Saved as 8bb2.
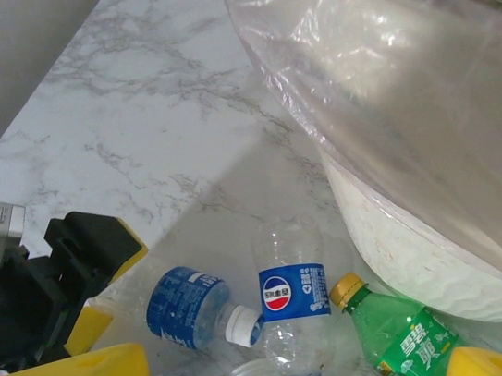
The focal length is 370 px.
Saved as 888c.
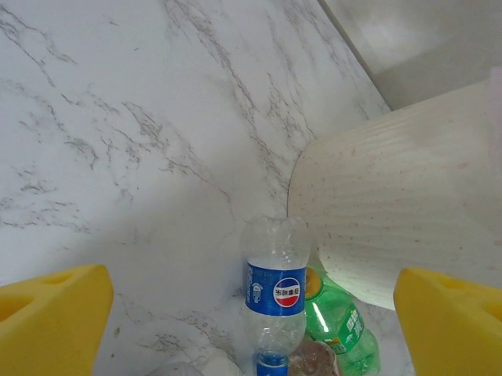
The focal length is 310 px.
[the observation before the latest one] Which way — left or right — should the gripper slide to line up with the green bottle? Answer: right
